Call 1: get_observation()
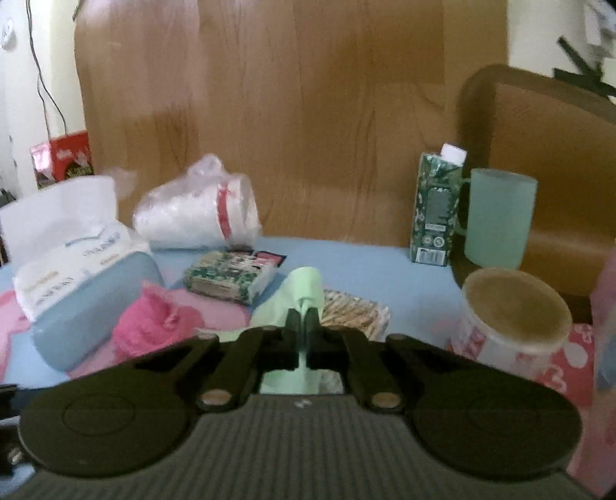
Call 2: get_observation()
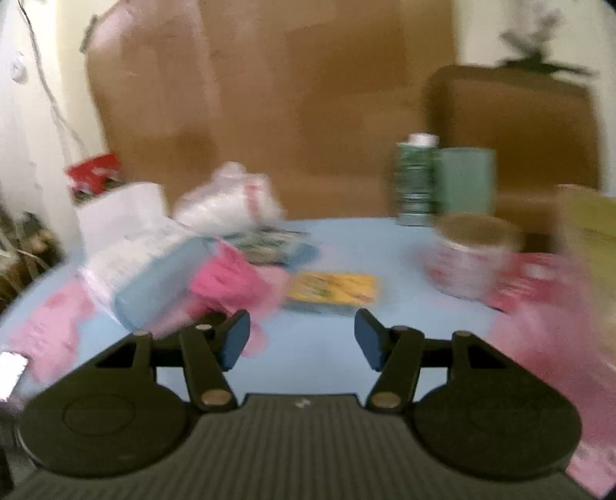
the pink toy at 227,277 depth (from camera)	24 cm.
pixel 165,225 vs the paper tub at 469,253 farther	Pixel 165,225.
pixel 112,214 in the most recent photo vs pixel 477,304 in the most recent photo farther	Pixel 112,214 in the most recent photo.
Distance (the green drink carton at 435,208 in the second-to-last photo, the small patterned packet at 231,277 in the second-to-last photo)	21 cm.
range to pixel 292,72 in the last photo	39 cm.
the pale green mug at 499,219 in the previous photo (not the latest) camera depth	25 cm.
